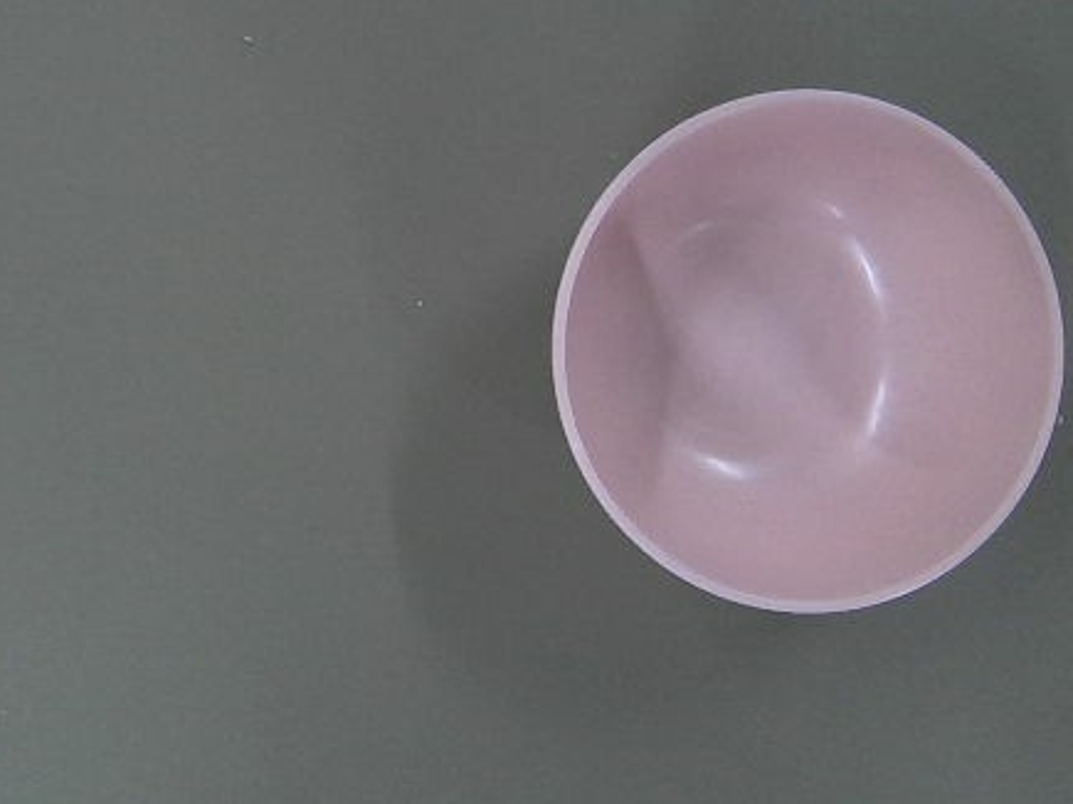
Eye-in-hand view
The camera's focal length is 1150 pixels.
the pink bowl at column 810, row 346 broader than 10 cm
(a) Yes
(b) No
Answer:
a
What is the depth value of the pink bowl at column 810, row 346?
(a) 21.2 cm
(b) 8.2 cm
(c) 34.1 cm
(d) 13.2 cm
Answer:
c
